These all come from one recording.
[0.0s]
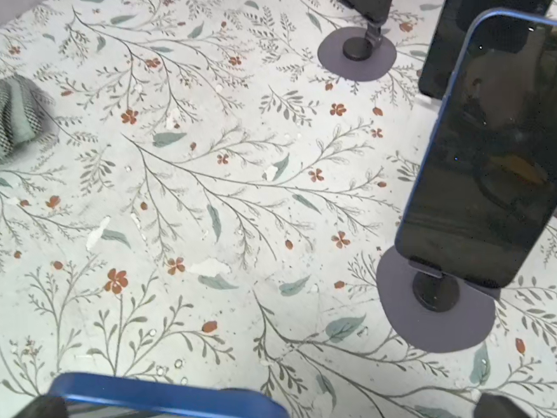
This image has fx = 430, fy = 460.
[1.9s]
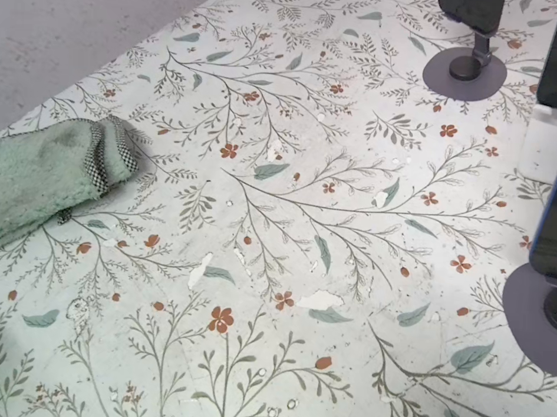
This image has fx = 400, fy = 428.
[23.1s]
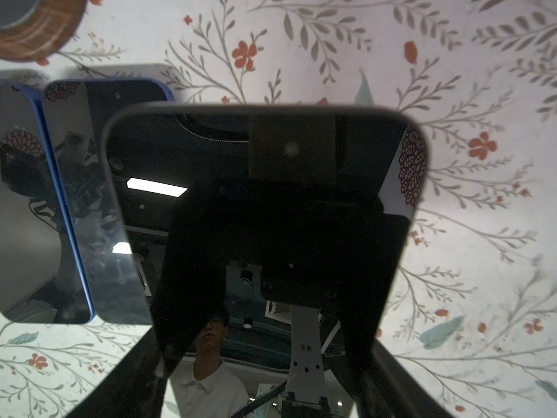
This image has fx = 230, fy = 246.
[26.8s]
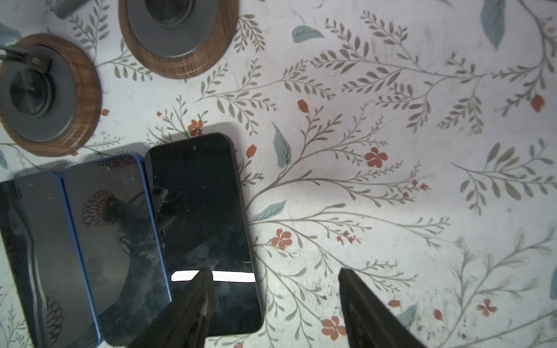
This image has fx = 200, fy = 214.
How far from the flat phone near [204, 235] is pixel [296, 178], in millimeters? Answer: 81 millimeters.
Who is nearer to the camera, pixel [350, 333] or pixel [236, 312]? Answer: Pixel [350, 333].
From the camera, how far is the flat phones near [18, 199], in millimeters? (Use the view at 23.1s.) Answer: 127 millimeters.
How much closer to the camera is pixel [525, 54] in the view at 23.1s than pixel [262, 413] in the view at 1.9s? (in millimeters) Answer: 121 millimeters.
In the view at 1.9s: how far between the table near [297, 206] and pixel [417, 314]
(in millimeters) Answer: 135 millimeters.
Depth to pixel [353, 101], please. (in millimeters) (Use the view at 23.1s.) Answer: 128 millimeters.
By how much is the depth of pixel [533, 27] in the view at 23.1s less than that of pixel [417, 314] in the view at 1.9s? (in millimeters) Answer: 132 millimeters.
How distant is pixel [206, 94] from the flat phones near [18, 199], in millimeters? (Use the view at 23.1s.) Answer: 128 millimeters.
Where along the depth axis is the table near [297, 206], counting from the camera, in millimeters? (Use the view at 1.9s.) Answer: 340 millimeters.
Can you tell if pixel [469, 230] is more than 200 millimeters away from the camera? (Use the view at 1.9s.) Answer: Yep.
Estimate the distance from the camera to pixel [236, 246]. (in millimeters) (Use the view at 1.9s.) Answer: 330 millimeters.
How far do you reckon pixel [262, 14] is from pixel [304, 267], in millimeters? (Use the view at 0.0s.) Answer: 309 millimeters.
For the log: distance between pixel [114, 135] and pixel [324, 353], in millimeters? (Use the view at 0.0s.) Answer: 268 millimeters.
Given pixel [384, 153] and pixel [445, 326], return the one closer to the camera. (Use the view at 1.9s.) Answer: Pixel [445, 326].
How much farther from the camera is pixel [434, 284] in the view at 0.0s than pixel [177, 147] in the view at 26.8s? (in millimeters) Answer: 170 millimeters.
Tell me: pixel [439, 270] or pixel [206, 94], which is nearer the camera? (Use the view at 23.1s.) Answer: Pixel [206, 94].
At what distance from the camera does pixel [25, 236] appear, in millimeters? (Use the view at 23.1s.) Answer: 134 millimeters.
